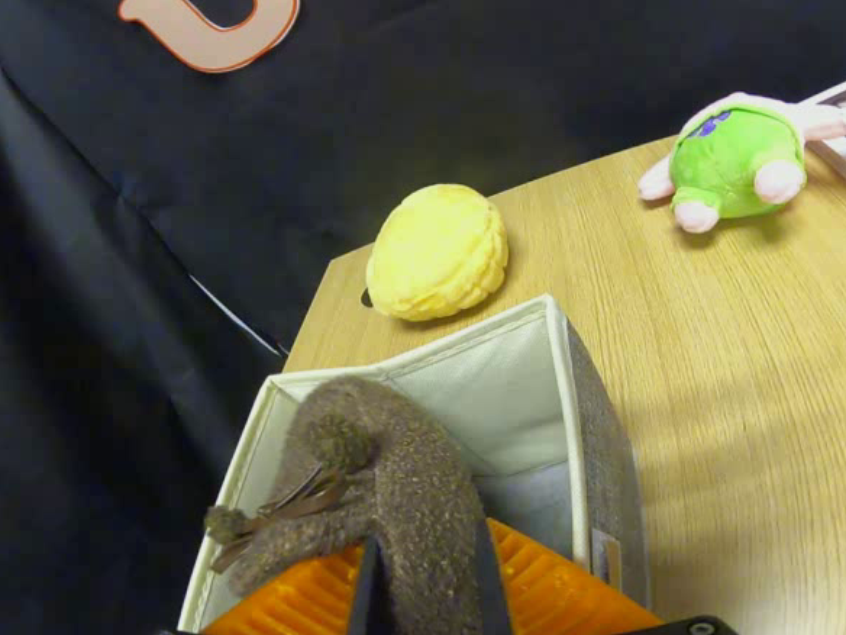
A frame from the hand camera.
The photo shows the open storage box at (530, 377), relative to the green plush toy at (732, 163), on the left.
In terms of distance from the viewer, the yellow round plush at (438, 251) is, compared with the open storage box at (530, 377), farther.
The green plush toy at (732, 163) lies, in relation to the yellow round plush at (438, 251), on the right side of it in the image.
